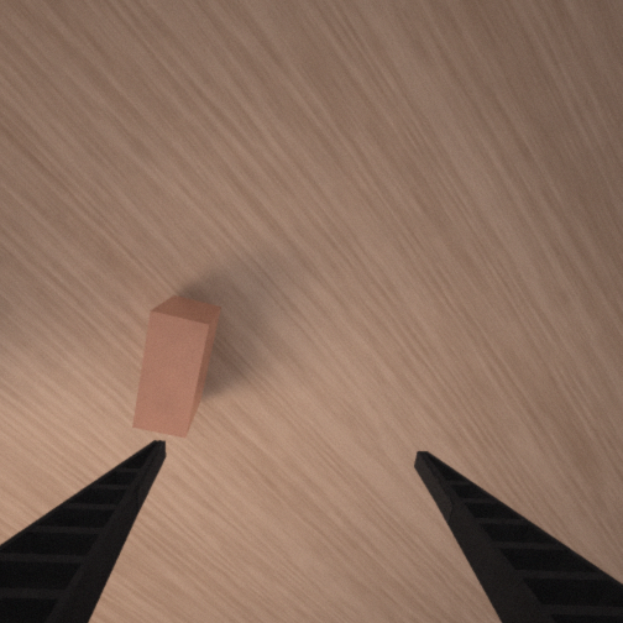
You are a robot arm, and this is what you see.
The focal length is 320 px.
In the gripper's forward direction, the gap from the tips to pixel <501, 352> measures 4 inches.
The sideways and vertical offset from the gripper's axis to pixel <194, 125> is 2 inches left and 5 inches up.
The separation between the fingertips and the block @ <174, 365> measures 4 inches.
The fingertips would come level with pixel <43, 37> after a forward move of 4 inches.
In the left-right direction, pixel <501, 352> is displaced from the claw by 6 inches right.
